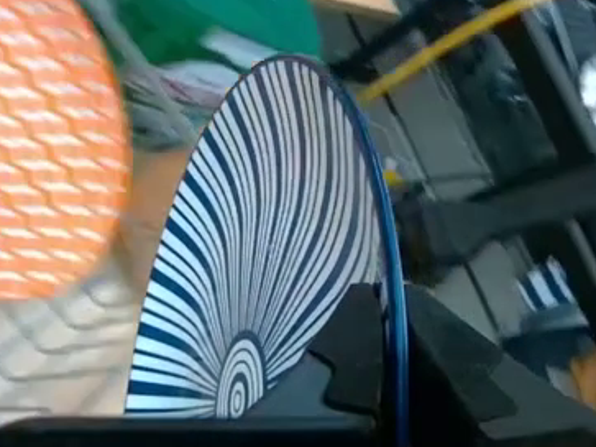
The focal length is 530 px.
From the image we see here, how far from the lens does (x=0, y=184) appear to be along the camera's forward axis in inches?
14.45

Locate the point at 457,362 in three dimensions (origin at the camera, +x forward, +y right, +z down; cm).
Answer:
(7.0, 2.1, 1.8)

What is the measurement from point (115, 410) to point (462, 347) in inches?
15.69

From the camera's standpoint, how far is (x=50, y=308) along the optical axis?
40.9cm

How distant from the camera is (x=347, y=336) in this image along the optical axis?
7.9cm

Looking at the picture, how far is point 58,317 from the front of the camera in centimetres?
41.2

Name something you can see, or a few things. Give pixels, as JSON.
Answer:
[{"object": "striped plate", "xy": [268, 237]}]

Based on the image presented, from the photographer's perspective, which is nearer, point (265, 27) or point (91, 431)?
point (91, 431)

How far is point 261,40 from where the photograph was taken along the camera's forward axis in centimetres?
40.3

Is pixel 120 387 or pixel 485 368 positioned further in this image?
pixel 120 387

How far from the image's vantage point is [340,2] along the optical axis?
3.318 feet

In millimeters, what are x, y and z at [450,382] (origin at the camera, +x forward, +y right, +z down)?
(65, 19, 20)

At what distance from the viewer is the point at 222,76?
0.424 metres

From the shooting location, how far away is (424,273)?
553 mm

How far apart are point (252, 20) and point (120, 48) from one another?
99 millimetres

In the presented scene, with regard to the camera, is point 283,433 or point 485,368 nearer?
point 283,433

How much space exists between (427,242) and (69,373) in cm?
34.4
